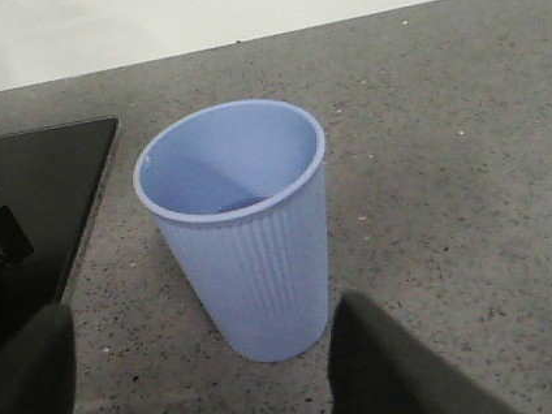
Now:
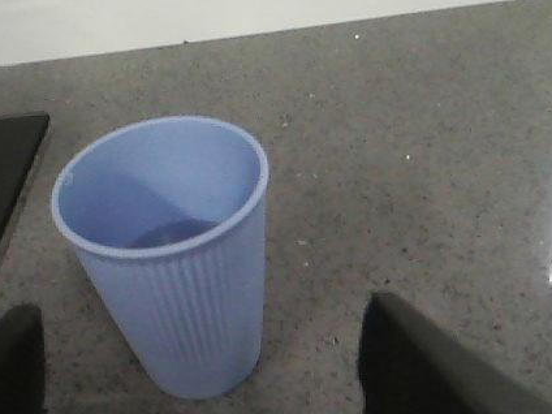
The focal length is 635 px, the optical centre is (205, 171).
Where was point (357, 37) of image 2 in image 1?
[404, 23]
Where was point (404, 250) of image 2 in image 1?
[461, 219]
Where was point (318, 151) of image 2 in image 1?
[372, 134]
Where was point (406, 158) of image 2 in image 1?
[459, 133]
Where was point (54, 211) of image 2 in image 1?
[136, 188]
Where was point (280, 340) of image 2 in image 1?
hidden
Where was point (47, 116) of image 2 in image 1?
[115, 119]
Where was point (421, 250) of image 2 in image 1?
[477, 218]
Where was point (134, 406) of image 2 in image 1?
[215, 369]
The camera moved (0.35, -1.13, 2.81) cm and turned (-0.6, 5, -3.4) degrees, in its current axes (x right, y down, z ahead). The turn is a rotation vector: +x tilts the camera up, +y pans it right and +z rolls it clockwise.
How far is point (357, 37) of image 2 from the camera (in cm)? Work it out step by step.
Match in image 1: (404, 23)
Lens distortion: small
With the camera's turn undone = (404, 23) rotated by (0.6, -5, 3.4) degrees = (353, 30)
Disparity in y = 30 - 37 = -7 px, too small to triangulate
Estimated depth: about 52.0 cm
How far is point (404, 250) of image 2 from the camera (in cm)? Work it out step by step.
Match in image 1: (461, 219)
Lens distortion: small
With the camera's turn undone = (461, 219) rotated by (0.6, -5, 3.4) degrees = (396, 224)
Disparity in y = 224 - 250 = -26 px
Pixels from centre = 224 - 171 = 53 px
Depth = (focal length * move down - pixels from centre * move ahead) / disparity = (635 * (-1.13) - 53 * 2.81) / (-26) = (-717.55 - 148.93) / (-26) = -866.48 / (-26) = 33.3 cm
